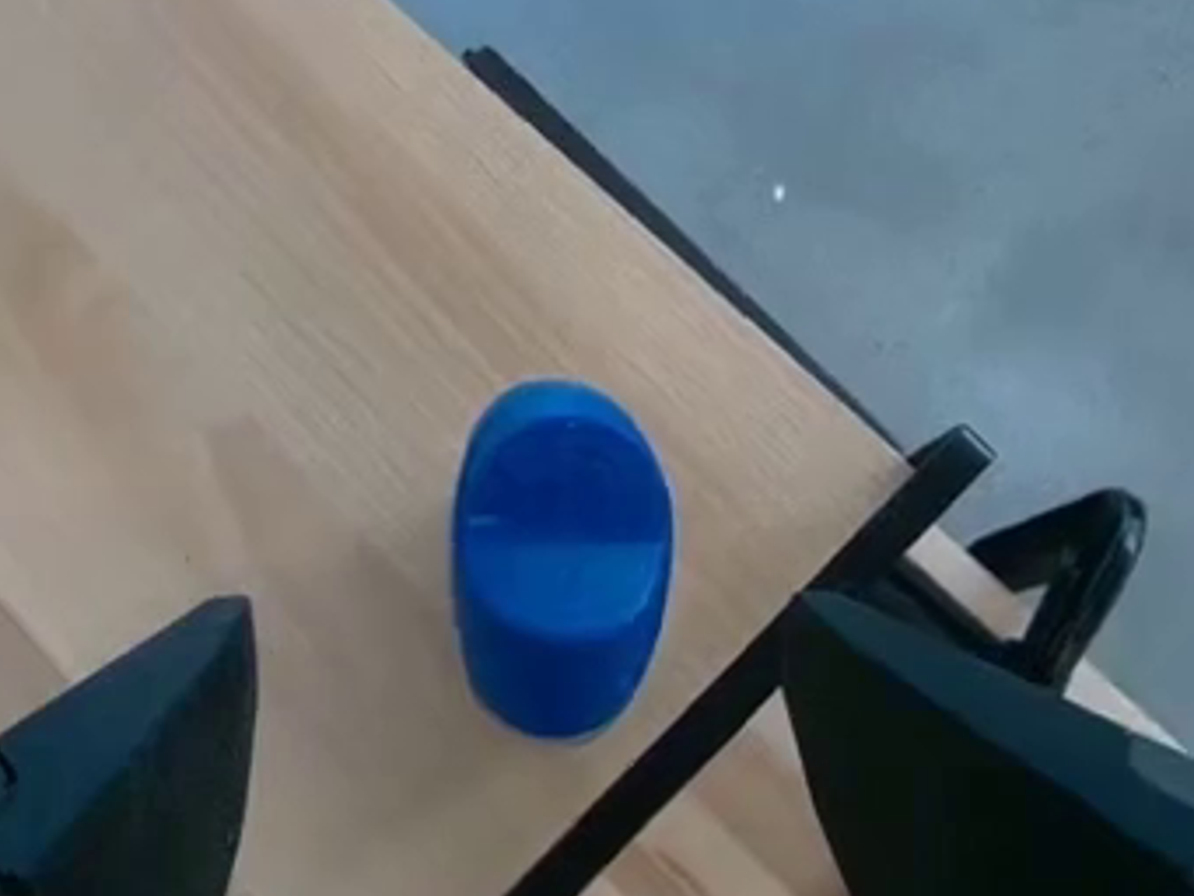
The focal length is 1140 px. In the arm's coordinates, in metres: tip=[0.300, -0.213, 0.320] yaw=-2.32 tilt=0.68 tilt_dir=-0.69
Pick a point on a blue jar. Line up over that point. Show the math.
Blue jar: at (558, 558)
Where the gripper would land: (517, 726)
Error right in the image ≈ 0.007 m
Error up in the image ≈ 0.027 m
Image right, in the arm's axes = (cos(yaw), sin(yaw)) = (cos(-2.32), sin(-2.32)) = (-0.681, -0.732)
Image up, in the arm's axes = (-sin(yaw), cos(yaw)) = (0.732, -0.681)
Move = error right × image right + error up × image up = 0.007 × (-0.681, -0.732) + 0.027 × (0.732, -0.681) = (0.015, -0.024) m
Target = tip + move = (0.300, -0.213) + (0.015, -0.024) = (0.315, -0.237) m
Length of the move = √(0.015² + (-0.024)²) = 0.028 m
Already lined up (within 0.02 m)? 0.028 ≥ 0.02, so no
